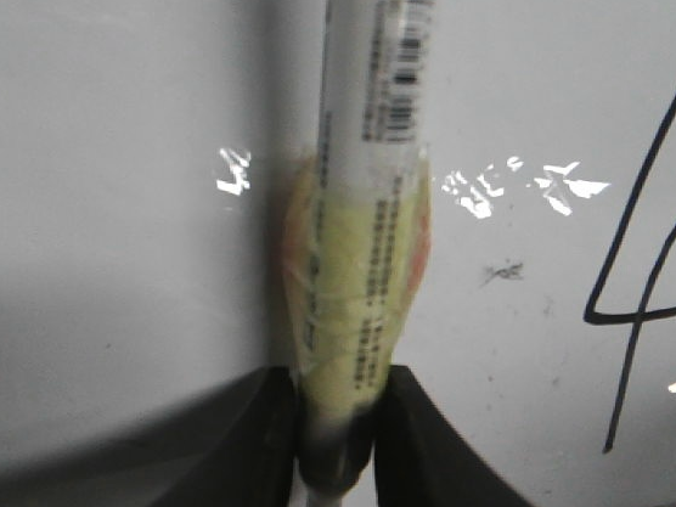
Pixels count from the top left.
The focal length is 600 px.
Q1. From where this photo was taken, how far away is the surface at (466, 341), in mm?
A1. 147 mm or so.

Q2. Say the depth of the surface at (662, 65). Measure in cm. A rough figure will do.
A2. Roughly 14 cm from the viewpoint.

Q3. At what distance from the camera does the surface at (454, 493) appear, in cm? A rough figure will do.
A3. Approximately 8 cm.

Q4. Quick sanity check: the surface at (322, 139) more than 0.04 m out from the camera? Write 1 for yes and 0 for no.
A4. 1

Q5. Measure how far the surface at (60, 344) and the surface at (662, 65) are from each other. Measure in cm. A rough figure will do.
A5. Looks like 14 cm.

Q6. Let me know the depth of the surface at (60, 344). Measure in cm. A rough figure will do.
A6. Roughly 11 cm.

